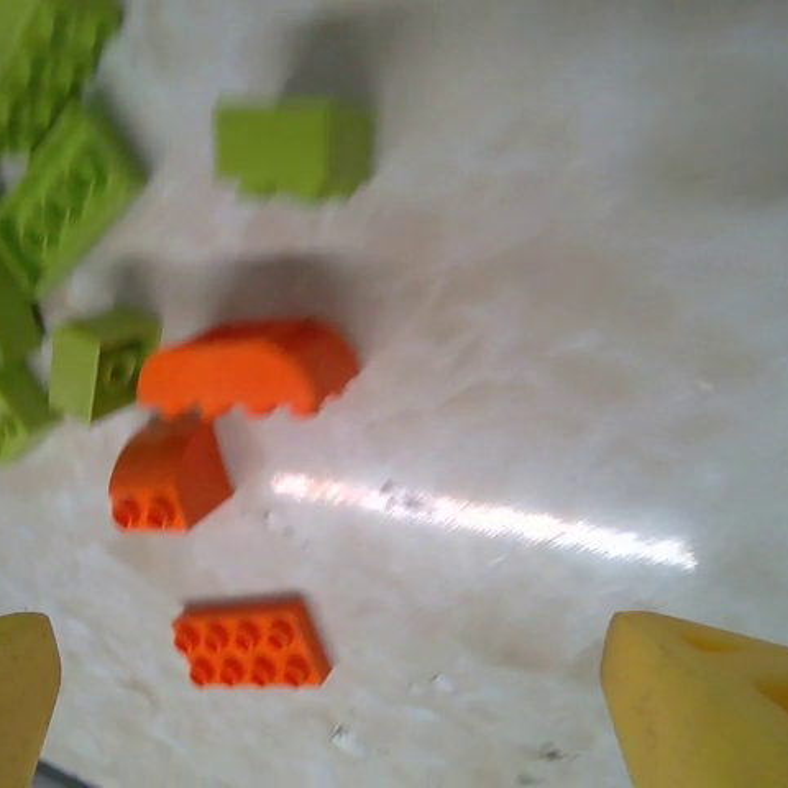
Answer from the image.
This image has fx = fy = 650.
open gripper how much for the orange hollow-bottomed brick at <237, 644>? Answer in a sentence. The orange hollow-bottomed brick at <237, 644> is roughly 3.2 cm across.
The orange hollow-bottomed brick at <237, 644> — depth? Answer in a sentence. The camera sees the orange hollow-bottomed brick at <237, 644> at a depth of 24.8 cm.
